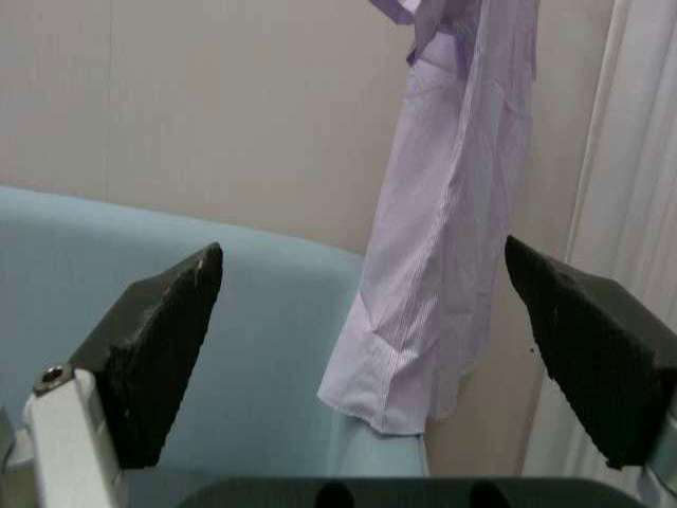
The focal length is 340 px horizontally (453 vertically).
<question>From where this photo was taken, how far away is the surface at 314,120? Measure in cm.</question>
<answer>about 73.2 centimetres</answer>
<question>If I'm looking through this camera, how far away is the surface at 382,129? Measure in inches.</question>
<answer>about 29.0 inches</answer>
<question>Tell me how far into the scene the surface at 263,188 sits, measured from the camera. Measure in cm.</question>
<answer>about 74.7 centimetres</answer>
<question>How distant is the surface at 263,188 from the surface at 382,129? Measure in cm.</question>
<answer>about 27.2 centimetres</answer>
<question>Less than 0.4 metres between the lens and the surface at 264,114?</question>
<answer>no</answer>
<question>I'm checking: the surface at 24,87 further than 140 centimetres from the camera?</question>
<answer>no</answer>
